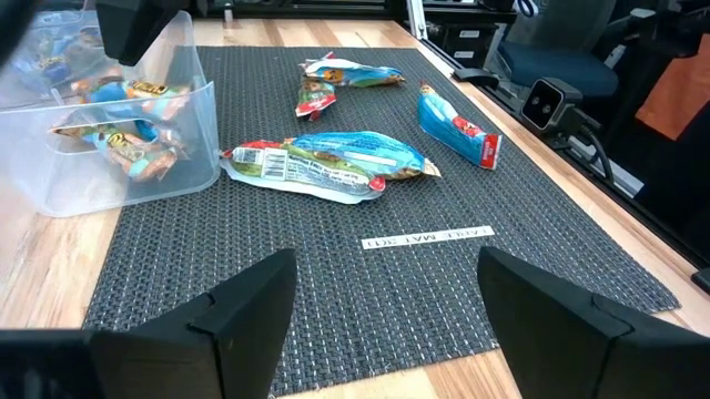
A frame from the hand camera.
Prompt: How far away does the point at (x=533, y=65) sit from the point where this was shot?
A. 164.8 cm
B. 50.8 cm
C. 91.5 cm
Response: A. 164.8 cm

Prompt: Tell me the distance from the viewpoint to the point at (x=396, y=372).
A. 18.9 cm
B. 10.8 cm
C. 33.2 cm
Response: A. 18.9 cm

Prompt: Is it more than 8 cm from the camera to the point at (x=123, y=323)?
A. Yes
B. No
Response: A. Yes

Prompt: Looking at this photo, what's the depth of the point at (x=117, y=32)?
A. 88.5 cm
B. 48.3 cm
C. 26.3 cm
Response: C. 26.3 cm

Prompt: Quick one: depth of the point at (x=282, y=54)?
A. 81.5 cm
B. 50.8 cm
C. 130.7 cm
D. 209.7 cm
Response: B. 50.8 cm

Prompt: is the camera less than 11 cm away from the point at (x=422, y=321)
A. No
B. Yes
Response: A. No

